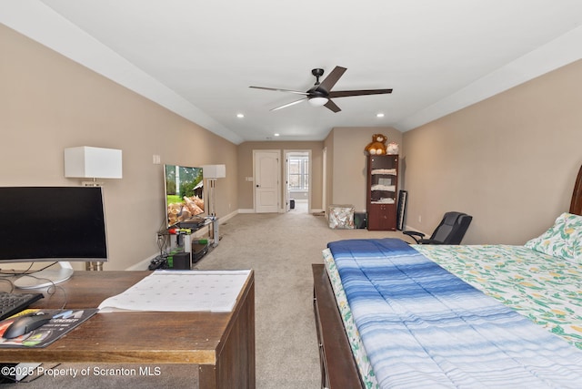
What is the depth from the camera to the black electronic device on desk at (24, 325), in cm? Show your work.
Edge pixels: (2, 337), (49, 314)
Physical span parallel to the image plane: about 16.1 cm
Apparent span = sqrt((49 - 2)^2 + (337 - 314)^2) = 52 px
Focal length: about 240 px
Distance = focal length * physical span / apparent span = 240 * 16.1 / 52 = 74.3 cm
